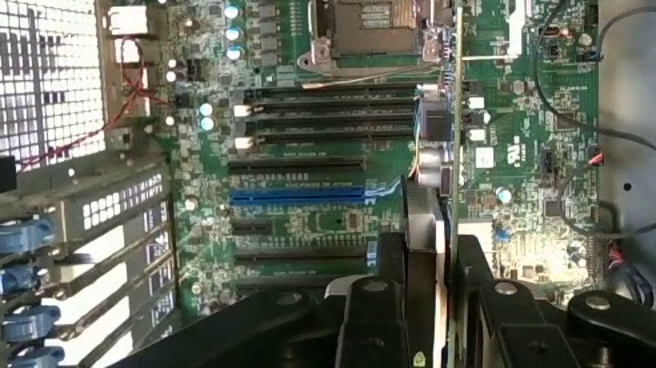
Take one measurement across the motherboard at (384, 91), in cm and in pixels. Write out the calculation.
Real span ≈ 29.7 cm
Edge pixels: (133, 102), (595, 82)
Span in pixels = sqrt((595 - 133)^2 + (102 - 82)^2) = 462 px
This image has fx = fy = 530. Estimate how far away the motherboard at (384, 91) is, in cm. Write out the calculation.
Depth = focal length * real span / span in pixels = 530 * 29.7 / 462 = 34.1 cm
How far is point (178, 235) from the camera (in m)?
0.357
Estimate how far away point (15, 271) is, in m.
0.232
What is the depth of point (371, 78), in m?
0.340
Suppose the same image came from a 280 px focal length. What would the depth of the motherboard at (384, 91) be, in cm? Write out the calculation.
Depth = focal length * real span / span in pixels = 280 * 29.7 / 462 = 18.0 cm
